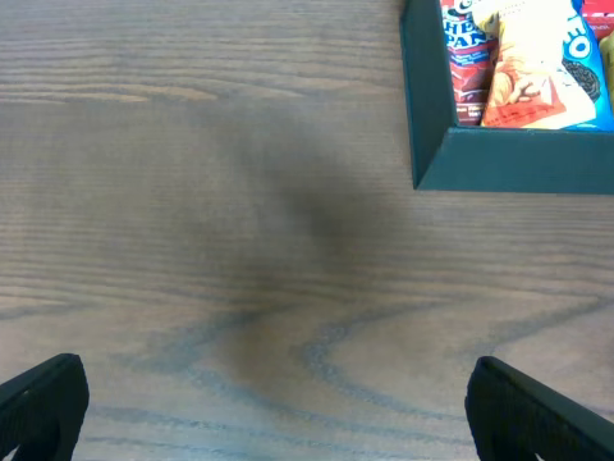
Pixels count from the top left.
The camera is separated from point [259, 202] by 317 millimeters.
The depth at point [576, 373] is 277 millimeters.
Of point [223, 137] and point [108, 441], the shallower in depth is point [108, 441].
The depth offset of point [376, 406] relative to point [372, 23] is -127 millimeters.
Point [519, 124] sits 273 millimeters from the camera.
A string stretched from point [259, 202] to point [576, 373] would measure 240 millimeters.
